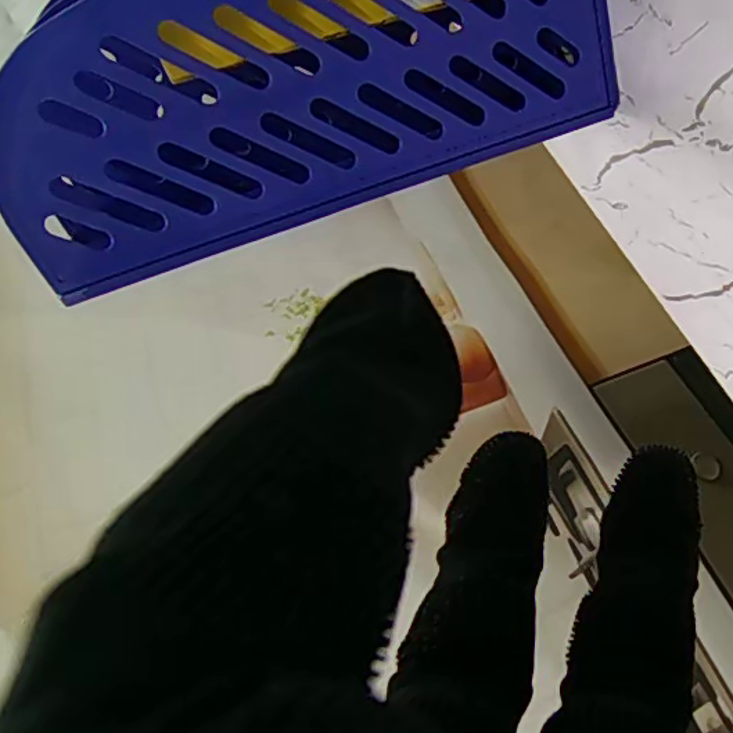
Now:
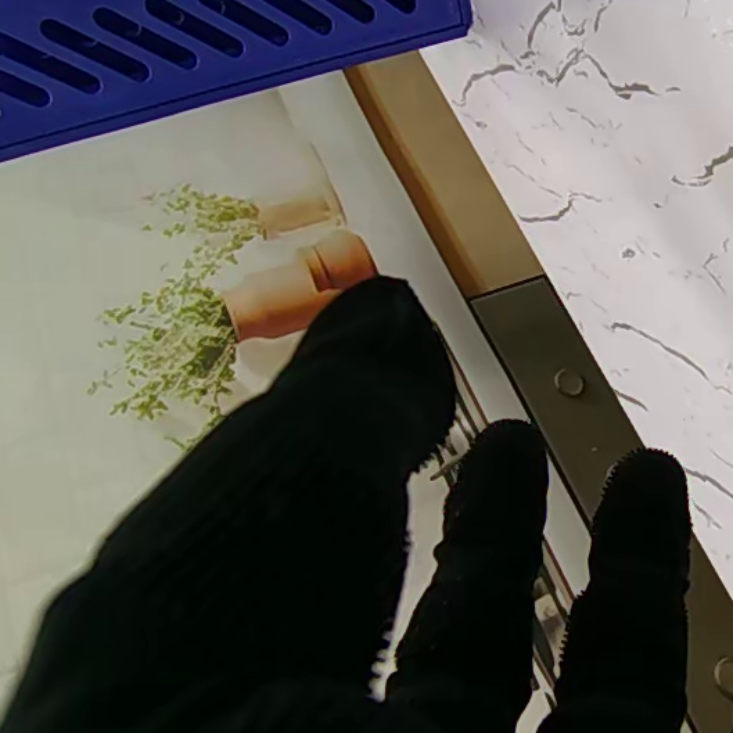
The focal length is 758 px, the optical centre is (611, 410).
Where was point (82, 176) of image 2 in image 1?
[207, 288]
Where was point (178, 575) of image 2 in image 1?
on the gripper
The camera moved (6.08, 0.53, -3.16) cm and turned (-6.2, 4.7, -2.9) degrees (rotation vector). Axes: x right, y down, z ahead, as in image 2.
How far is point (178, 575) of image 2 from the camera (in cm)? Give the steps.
Same point in image 1: it moves with the camera, so can't triangulate
Estimated depth ≈ 5.8 cm
